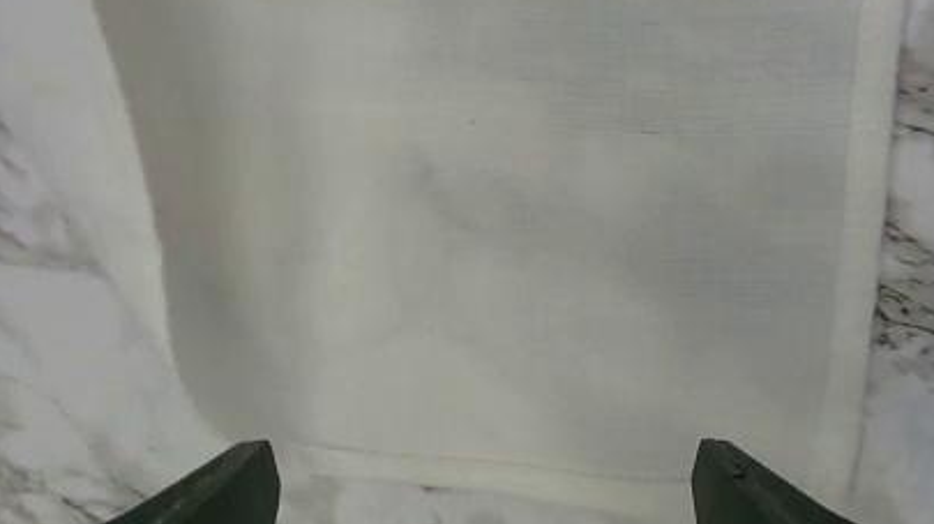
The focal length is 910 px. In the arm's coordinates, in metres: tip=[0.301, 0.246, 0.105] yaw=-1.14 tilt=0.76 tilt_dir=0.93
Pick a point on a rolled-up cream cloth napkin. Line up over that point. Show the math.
Rolled-up cream cloth napkin: pixel (457, 109)
Where the gripper would land: (641, 349)
Offset right in the image ≈ -0.049 m
Offset up in the image ≈ 0.059 m
Image right, in the arm's axes = (cos(yaw), sin(yaw)) = (cos(-1.14), sin(-1.14)) = (0.418, -0.909)
Image up, in the arm's axes = (-sin(yaw), cos(yaw)) = (0.909, 0.418)
Move = offset right × image right + offset up × image up = -0.049 × (0.418, -0.909) + 0.059 × (0.909, 0.418) = (0.033, 0.069) m
Target = tip + move = (0.301, 0.246) + (0.033, 0.069) = (0.334, 0.315) m
Length of the move = √(0.033² + 0.069²) = 0.076 m
Lined up before the move (within 0.02 m)? 0.076 ≥ 0.02, so no
